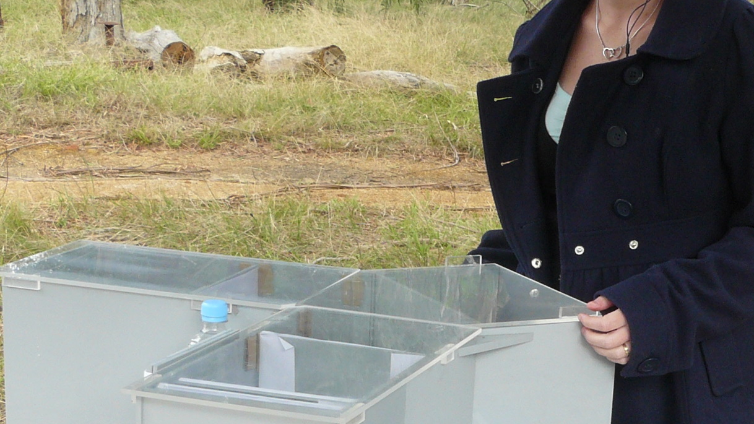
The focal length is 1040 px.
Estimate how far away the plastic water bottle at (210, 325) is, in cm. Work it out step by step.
Edge pixels: (208, 298), (194, 345)
Actual size ≈ 6.2 cm
Size in the image = √((208 − 194)² + (345 − 298)²) = 49 px
Distance = focal length × actual size / size in the image = 1040 × 6.2 / 49 = 131.6 cm
